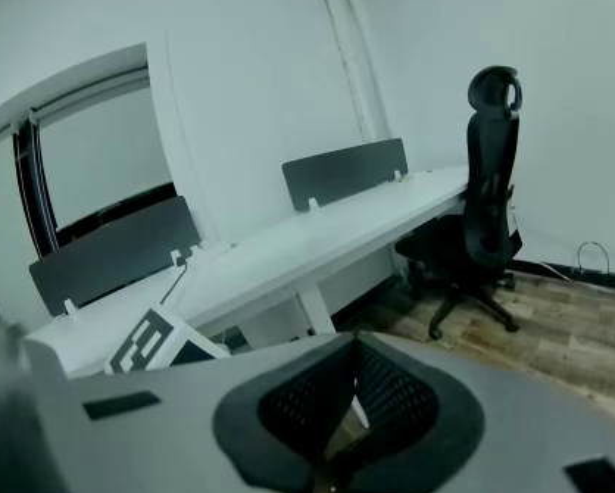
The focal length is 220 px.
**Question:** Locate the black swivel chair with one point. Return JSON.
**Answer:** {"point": [489, 206]}

